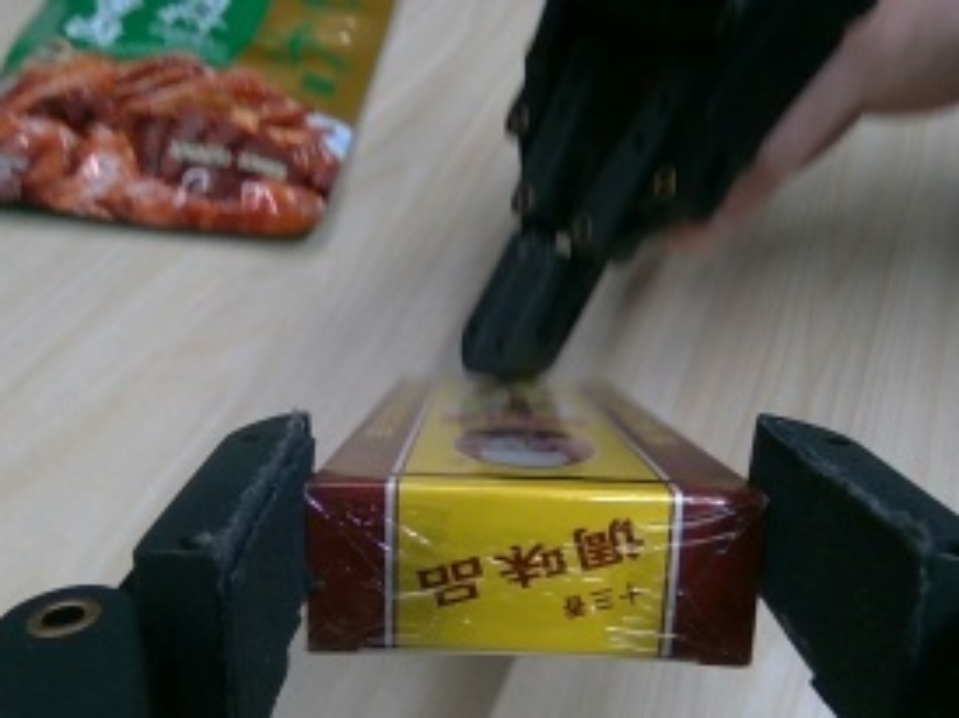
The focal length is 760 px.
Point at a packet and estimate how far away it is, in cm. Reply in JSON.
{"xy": [169, 117], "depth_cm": 29.2}
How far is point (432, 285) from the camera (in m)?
0.26
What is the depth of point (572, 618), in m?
0.08
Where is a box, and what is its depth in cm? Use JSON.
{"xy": [530, 527], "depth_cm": 8.1}
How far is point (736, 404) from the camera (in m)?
0.24
